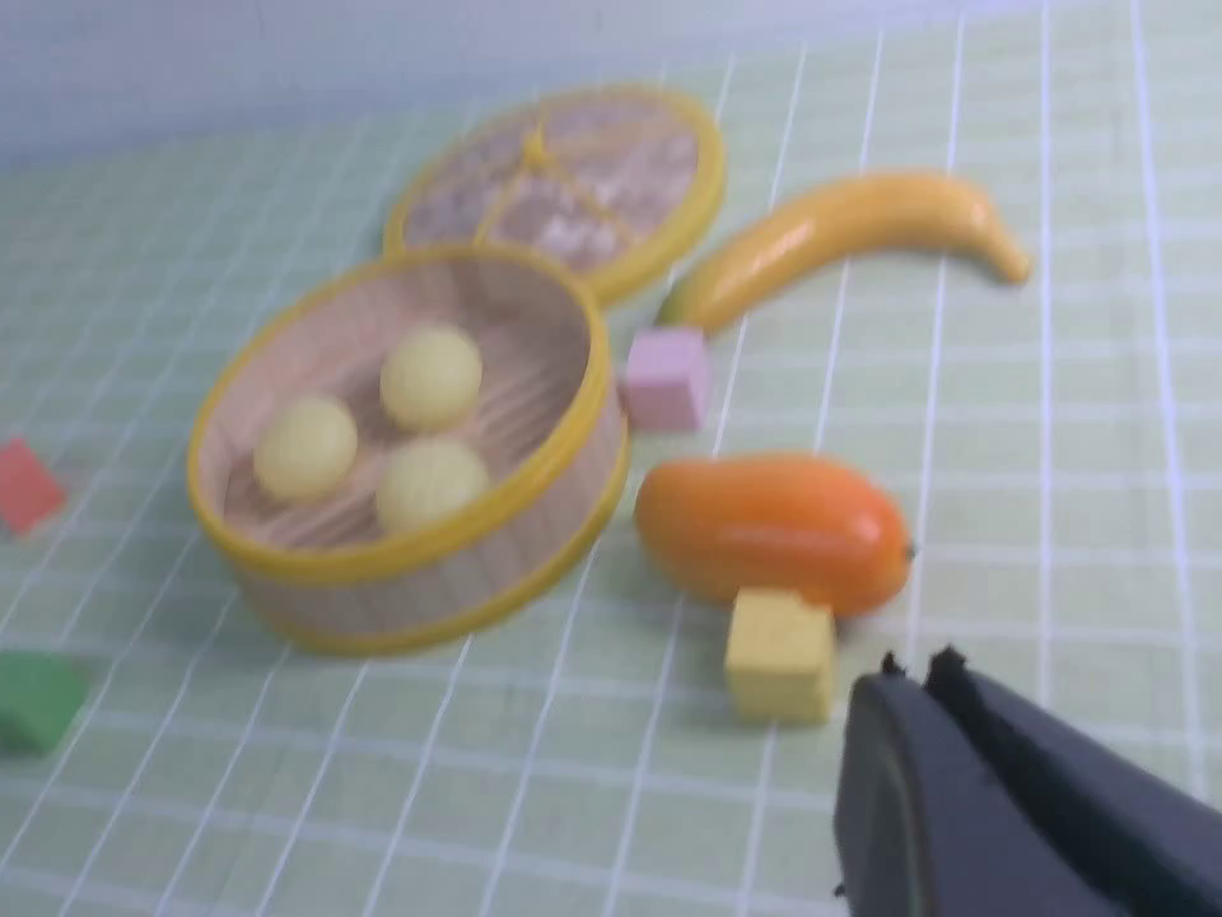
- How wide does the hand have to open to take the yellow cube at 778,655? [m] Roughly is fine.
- Probably around 0.04 metres.
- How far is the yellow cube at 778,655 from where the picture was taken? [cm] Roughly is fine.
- 42 centimetres or so.
